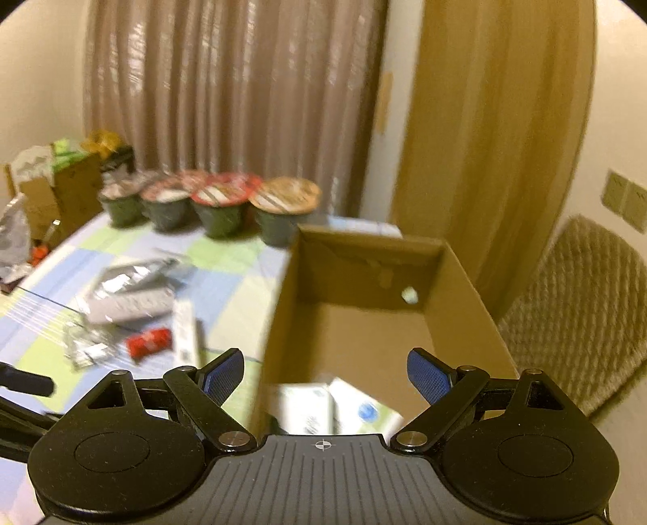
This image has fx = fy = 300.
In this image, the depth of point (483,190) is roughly 65.4 cm.
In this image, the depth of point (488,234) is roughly 72.0 cm.
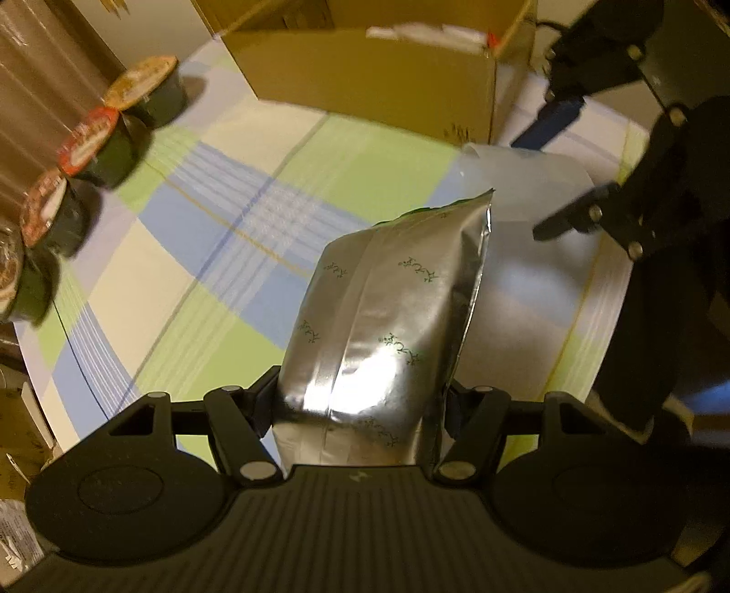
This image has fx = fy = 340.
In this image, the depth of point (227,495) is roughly 5.1 cm.
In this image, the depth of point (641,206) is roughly 9.9 cm.
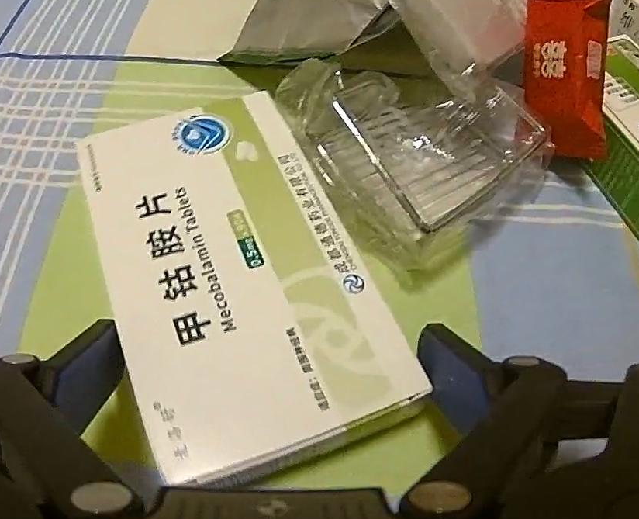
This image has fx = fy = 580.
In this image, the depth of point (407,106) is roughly 19.3 cm.
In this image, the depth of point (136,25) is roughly 25.1 cm.
